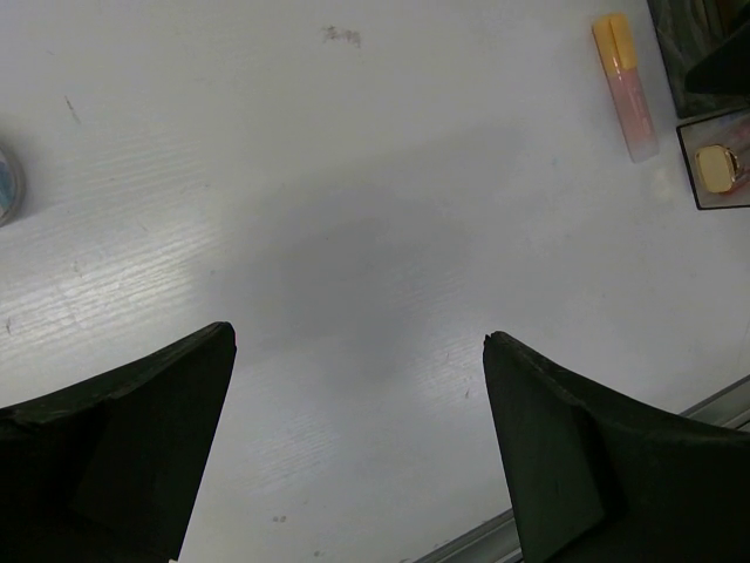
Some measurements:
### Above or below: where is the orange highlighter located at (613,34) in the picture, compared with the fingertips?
above

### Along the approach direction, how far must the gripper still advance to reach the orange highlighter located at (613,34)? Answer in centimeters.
around 29.4 cm

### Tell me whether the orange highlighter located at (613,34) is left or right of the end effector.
right

